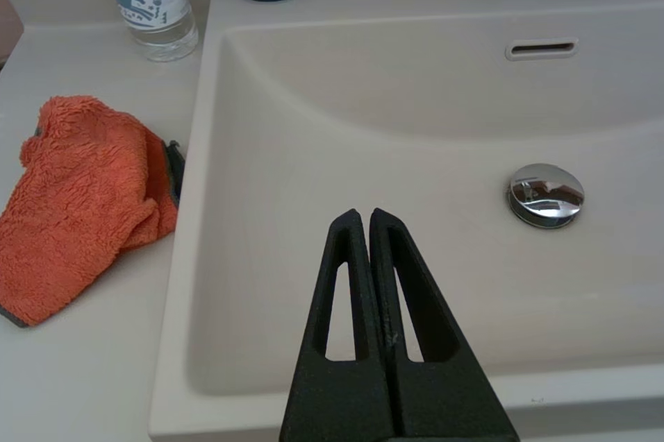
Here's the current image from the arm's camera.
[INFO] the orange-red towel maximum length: 15.7 centimeters.
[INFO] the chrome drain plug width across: 6.7 centimeters.
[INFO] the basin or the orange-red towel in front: The orange-red towel.
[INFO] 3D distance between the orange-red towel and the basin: 28.1 centimeters.
